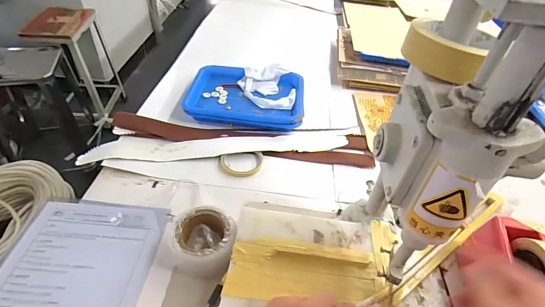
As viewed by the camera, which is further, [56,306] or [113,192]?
[113,192]

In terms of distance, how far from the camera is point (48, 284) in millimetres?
450

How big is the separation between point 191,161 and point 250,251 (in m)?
0.272

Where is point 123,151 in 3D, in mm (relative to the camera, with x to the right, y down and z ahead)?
(-300, -4, 641)

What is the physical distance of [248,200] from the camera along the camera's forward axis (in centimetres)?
59.2

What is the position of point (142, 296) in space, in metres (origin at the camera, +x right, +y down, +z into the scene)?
(-0.186, 0.205, 0.454)

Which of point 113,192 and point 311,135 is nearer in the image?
point 113,192

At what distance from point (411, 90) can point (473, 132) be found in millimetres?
96

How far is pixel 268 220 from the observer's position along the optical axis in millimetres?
493

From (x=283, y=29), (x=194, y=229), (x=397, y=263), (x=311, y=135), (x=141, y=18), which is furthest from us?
(x=141, y=18)

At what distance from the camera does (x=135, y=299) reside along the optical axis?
451 millimetres

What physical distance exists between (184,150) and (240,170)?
0.427 feet

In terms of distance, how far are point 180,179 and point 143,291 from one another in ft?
0.714

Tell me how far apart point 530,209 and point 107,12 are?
6.366 feet

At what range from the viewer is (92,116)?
62.22 inches

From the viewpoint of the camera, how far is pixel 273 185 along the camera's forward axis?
629mm

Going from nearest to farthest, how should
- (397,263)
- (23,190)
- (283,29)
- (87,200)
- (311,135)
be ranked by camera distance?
(397,263) → (87,200) → (311,135) → (23,190) → (283,29)

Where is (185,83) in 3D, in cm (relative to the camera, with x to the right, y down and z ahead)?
(-22.8, -18.3, 83.2)

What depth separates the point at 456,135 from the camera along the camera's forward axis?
24.9cm

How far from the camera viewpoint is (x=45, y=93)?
120.8 centimetres

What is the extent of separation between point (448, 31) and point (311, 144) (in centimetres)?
41.3

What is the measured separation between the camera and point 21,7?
5.122 feet

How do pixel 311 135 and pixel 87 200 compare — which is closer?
pixel 87 200
